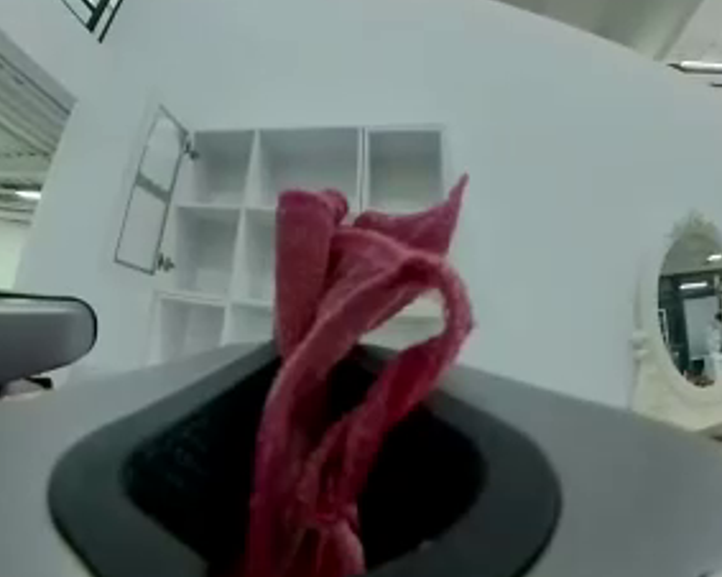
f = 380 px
- What's the z-distance of pixel (70, 88) from the camera?
(A) 109cm (B) 167cm
- B
- What's the straight distance from pixel (399, 338) over to pixel (565, 100)?
(A) 119cm (B) 35cm (C) 65cm
- A
- Less than 70cm from the camera: is that where pixel (59, 266) is?
(A) No (B) Yes
- A
- Give me the range from the camera to pixel (565, 100).
(A) 315cm (B) 143cm
- B
- Pixel (399, 338) is how far from the camera?
(A) 14cm (B) 138cm (C) 30cm (D) 64cm
- B
- what is distance of pixel (281, 62) to the camera
(A) 94cm (B) 157cm
- B
- Tell me how far it is between pixel (284, 93) and pixel (121, 343).
(A) 76cm (B) 129cm
- B
- Tell me the distance from the viewpoint to pixel (121, 343).
(A) 145cm (B) 241cm (C) 87cm (D) 401cm
- A
